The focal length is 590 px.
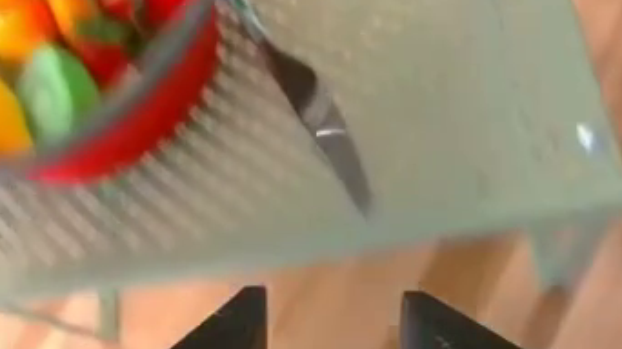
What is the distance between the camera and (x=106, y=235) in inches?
10.89

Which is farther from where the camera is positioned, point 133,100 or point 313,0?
point 313,0

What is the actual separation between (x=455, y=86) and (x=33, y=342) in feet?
1.197

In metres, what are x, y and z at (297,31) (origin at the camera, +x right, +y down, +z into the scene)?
(-0.008, -0.072, 0.305)

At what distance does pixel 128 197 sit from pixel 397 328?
7.75 inches

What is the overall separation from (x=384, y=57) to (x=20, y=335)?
35.3 centimetres

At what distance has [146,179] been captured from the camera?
284mm

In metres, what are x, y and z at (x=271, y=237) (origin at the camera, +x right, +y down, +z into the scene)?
(-0.018, 0.028, 0.261)

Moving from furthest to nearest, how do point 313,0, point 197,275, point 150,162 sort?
point 313,0, point 150,162, point 197,275

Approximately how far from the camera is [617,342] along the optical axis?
351 millimetres

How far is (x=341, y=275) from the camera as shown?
404 mm

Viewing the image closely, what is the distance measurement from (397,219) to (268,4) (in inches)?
5.46

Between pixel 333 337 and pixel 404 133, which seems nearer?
pixel 404 133

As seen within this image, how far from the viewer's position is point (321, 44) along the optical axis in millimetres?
299

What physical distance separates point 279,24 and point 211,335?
249 mm

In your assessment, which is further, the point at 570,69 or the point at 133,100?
the point at 570,69

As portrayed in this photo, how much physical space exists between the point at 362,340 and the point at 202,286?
4.86 inches

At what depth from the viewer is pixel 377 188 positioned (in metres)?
0.260

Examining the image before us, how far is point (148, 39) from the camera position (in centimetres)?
26.3

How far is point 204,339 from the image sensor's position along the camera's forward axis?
0.263ft

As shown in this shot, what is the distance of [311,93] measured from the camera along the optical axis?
0.286 m

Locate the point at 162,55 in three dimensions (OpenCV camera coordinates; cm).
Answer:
(-5.3, -4.2, 21.2)

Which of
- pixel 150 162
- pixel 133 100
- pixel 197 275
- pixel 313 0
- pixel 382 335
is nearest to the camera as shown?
pixel 133 100
